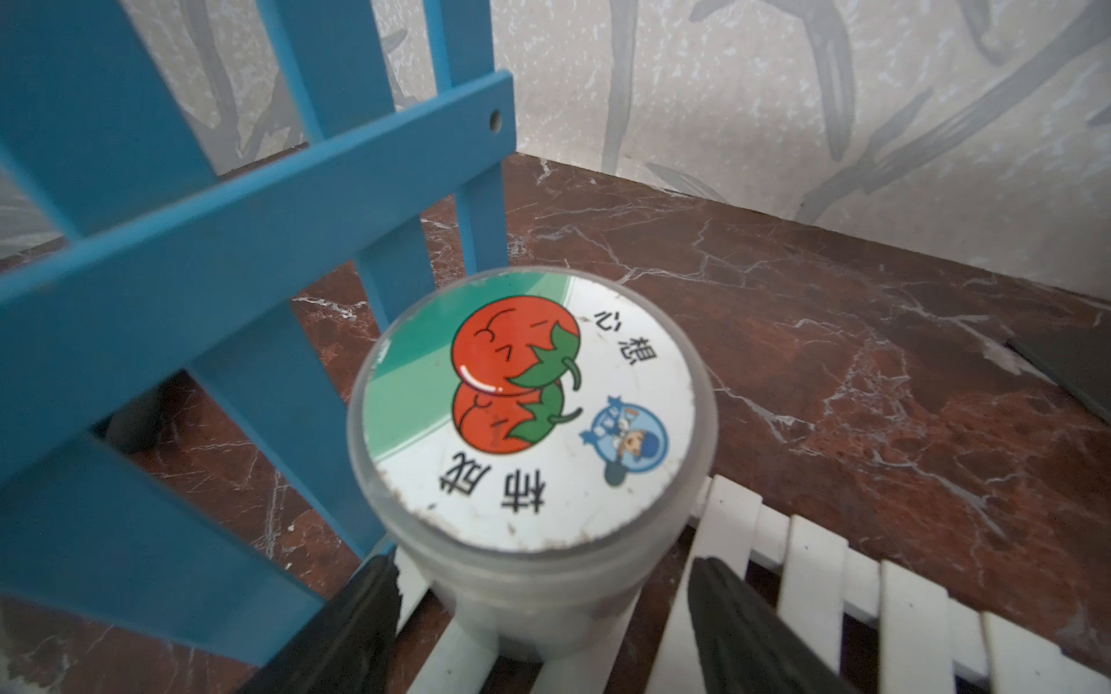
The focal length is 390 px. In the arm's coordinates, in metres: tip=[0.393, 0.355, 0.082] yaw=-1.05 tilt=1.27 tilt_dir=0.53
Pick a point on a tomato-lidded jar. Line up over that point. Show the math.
Tomato-lidded jar: pixel (534, 410)
Spot straight below the gripper: (545, 572)
Error right in the image ≈ -0.002 m
Error up in the image ≈ 0.019 m
Image right, in the arm's axes = (cos(yaw), sin(yaw)) = (cos(-1.05), sin(-1.05)) = (0.498, -0.867)
Image up, in the arm's axes = (-sin(yaw), cos(yaw)) = (0.867, 0.498)
Move = error right × image right + error up × image up = -0.002 × (0.498, -0.867) + 0.019 × (0.867, 0.498) = (0.015, 0.011) m
Target = tip + move = (0.393, 0.355) + (0.015, 0.011) = (0.408, 0.366) m
Length of the move = √(0.015² + 0.011²) = 0.019 m
Lined up before the move (within 0.02 m)? 0.019 < 0.02, so yes
